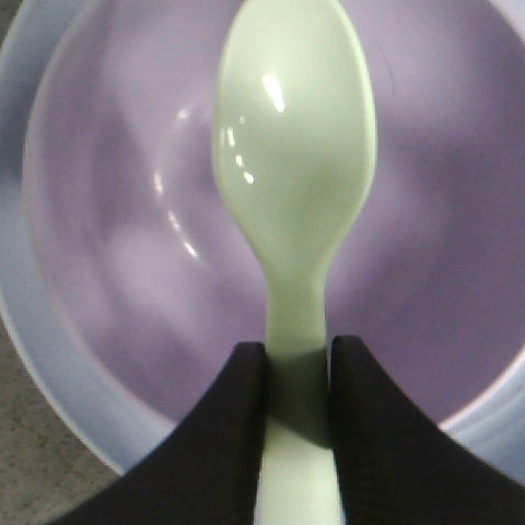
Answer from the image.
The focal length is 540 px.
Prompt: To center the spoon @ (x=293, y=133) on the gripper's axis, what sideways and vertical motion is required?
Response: Left 0.1 centimeters; up 5.1 centimeters

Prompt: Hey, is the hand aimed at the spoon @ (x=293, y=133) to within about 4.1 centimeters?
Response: No

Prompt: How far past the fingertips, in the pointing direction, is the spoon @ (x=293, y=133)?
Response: About 1.3 centimeters

